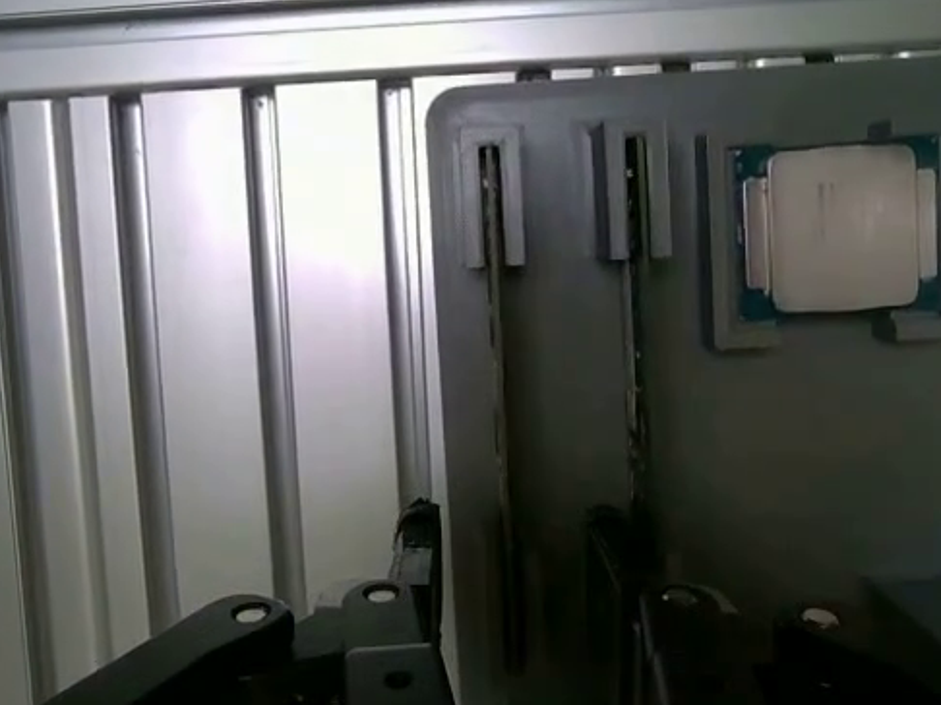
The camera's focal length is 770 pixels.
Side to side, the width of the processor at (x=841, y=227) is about 5 cm.
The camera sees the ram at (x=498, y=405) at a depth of 20 cm.
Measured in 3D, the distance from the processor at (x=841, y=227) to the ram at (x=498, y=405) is 10 cm.
